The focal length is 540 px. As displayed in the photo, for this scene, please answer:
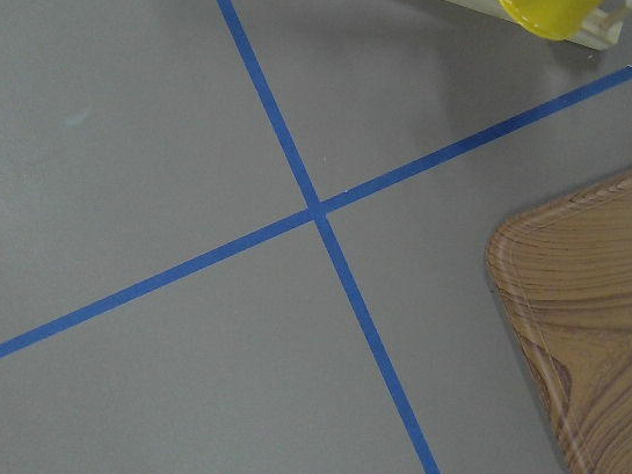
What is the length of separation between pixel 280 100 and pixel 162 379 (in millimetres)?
234

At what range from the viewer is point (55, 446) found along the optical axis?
42.2 centimetres

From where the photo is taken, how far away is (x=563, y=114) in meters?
0.41

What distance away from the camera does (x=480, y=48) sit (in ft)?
1.35

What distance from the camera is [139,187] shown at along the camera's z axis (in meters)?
0.42

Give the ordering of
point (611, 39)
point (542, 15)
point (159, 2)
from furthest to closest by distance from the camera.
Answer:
point (159, 2) → point (611, 39) → point (542, 15)

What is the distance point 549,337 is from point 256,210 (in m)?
0.24

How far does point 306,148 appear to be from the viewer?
1.362ft

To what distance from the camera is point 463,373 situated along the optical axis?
16.06 inches

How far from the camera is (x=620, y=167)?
404mm

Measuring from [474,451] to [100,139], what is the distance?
0.38 metres

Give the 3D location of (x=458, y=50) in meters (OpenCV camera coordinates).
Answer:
(0.110, -0.144, 0.411)

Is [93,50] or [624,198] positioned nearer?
[624,198]

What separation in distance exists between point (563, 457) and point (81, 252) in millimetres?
401

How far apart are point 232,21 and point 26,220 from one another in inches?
8.82

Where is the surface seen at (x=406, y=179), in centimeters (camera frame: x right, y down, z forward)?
(6.9, -4.5, 41.2)

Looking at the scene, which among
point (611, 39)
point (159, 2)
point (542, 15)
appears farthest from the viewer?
point (159, 2)

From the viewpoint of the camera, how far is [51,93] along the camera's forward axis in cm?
42.5

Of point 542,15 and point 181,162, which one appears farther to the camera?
point 181,162

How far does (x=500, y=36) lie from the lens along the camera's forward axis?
410 mm

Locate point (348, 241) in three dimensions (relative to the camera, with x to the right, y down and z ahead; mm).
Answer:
(25, 4, 413)

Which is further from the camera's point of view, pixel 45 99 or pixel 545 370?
pixel 45 99

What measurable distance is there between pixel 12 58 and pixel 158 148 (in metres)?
0.14
